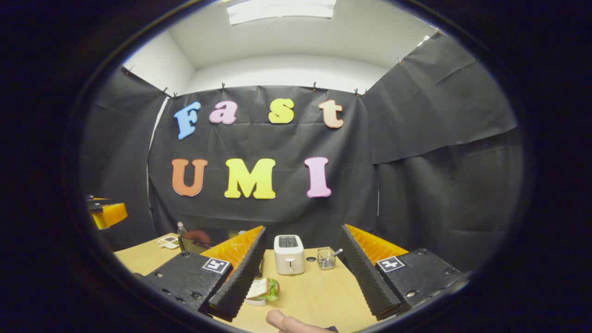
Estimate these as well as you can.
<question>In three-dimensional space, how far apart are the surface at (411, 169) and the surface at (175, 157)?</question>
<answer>roughly 59.7 inches</answer>
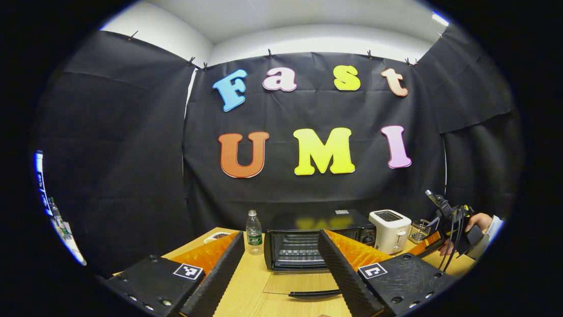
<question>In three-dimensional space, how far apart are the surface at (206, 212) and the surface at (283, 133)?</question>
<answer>roughly 28.0 inches</answer>
